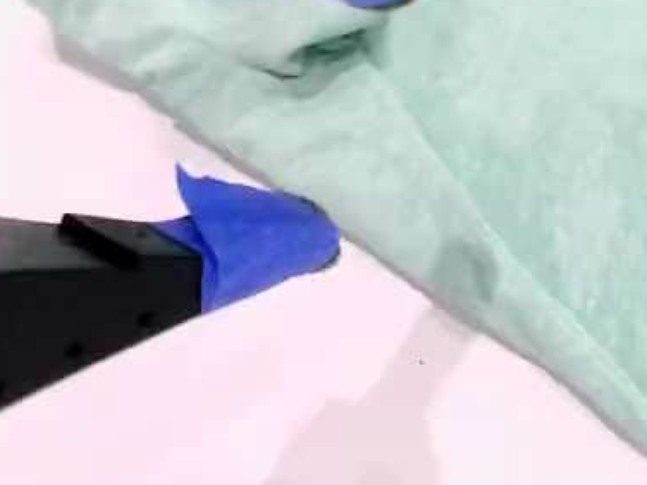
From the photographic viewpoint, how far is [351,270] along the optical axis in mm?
218

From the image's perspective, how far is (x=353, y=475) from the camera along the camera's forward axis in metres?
0.191

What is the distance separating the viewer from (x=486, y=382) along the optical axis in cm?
18.8

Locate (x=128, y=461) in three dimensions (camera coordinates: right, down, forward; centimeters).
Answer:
(-5.5, 7.0, 22.4)

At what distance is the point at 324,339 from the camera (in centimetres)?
21.0

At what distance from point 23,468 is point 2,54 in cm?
20.4

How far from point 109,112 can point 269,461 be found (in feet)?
0.558

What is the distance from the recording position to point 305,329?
0.214 meters

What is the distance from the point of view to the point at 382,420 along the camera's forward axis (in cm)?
19.3

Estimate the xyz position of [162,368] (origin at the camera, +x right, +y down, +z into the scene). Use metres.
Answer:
(-0.048, 0.042, 0.232)

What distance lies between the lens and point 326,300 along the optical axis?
0.216m

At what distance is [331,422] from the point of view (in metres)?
0.199

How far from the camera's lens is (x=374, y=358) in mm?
201

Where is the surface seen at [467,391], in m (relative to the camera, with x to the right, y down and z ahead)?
(0.037, 0.042, 0.188)
